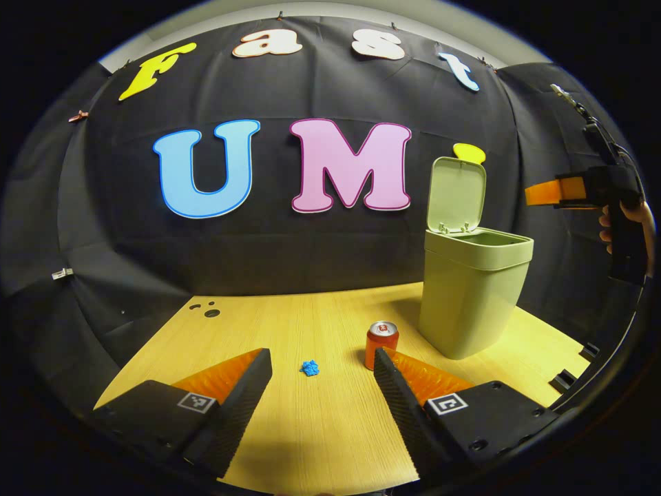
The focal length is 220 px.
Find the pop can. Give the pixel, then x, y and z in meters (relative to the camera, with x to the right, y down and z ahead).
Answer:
(380, 339), at (0.092, 0.188, 0.362)

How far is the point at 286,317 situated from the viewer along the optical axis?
2.011 ft

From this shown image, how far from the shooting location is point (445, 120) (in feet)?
1.882

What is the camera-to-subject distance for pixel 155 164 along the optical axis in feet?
1.567

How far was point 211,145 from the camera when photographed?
0.513 metres

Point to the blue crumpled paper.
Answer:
(310,368)

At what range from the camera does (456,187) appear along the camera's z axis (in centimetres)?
45.4

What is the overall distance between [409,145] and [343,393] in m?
0.762

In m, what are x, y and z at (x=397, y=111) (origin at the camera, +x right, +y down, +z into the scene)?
(0.219, -0.493, 0.556)

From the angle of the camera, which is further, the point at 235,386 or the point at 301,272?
the point at 301,272

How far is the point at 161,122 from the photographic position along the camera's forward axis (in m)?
0.437

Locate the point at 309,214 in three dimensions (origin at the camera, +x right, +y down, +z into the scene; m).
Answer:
(-0.062, -0.113, 0.643)

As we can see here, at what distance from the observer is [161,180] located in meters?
0.498

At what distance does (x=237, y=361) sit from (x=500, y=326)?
0.522 metres

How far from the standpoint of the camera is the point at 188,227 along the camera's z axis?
58.4 cm

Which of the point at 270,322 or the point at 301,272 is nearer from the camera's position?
the point at 270,322

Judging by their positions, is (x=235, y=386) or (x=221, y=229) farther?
(x=221, y=229)

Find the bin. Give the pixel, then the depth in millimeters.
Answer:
(472, 293), 321 millimeters

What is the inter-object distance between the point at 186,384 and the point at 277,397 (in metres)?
0.322

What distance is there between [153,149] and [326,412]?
0.891 metres
